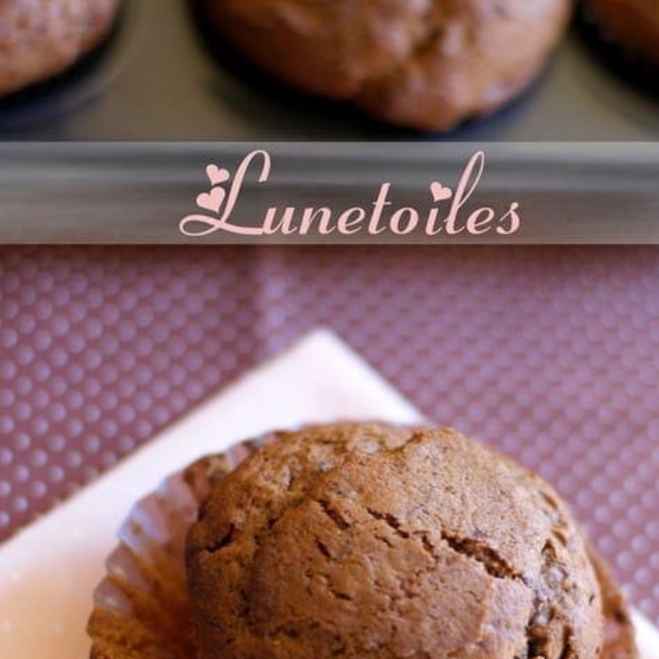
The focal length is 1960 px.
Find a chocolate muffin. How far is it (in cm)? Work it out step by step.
Position in the image: (386, 605)
Edge pixels: (194, 622), (598, 588)
Apparent size = sqrt((598 - 194)**2 + (622 - 588)**2) = 405 px
Physical size ~ 7.0 cm
Distance from the camera = focal length * physical size / apparent size = 1960 * 7.0 / 405 = 33.9 cm
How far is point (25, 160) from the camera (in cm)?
33.1
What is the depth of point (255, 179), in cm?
34.2
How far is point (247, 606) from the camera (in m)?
0.342
